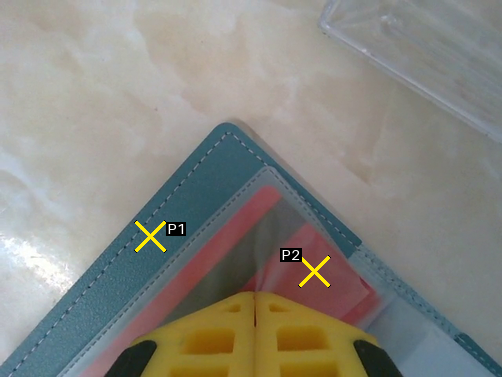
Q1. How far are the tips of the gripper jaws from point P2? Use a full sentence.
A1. From the fingertips, the distance to point P2 comes to 2 cm.

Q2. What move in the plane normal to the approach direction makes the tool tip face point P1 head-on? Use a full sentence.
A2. You point straight at point P1 after moving 3 cm left and 2 cm up.

